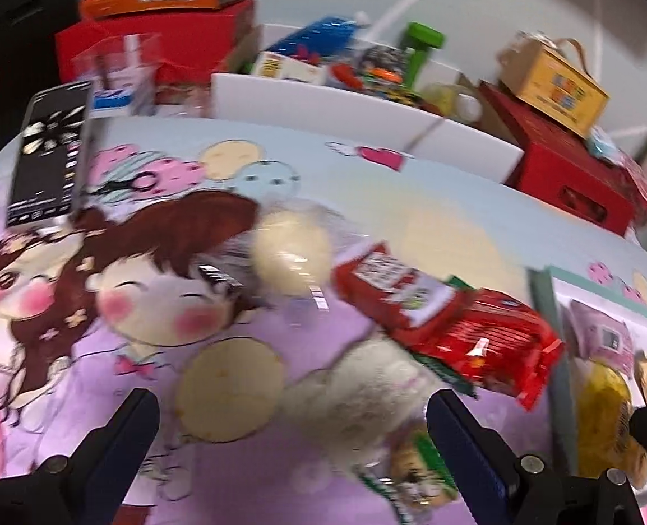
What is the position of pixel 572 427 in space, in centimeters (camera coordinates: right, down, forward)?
(18.8, 11.3, 18.2)

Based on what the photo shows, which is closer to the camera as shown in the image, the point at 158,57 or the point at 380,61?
the point at 158,57

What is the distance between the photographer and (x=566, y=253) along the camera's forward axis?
0.350 meters

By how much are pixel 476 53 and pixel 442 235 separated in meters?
0.526

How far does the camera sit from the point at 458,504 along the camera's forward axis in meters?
0.161

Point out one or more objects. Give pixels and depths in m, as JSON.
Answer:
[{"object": "green-edged packet", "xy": [416, 473], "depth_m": 0.152}, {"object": "whitish wrapped snack", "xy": [360, 405], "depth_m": 0.176}, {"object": "phone", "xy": [51, 153], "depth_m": 0.225}, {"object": "red packet", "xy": [477, 344], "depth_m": 0.178}]

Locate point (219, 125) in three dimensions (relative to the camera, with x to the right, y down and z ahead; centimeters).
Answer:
(-10.8, -15.1, 34.0)

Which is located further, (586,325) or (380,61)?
(380,61)

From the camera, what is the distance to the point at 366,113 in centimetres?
38.2

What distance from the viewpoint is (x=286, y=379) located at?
19.1 cm

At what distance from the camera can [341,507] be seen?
152mm

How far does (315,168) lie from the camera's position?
318 millimetres

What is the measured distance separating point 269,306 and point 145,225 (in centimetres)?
11.7

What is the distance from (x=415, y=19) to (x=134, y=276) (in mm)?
660

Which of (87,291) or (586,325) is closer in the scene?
(87,291)

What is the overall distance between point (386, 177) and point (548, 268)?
0.594 ft

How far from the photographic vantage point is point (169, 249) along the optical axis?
0.736 feet

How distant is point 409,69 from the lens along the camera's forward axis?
0.568 metres
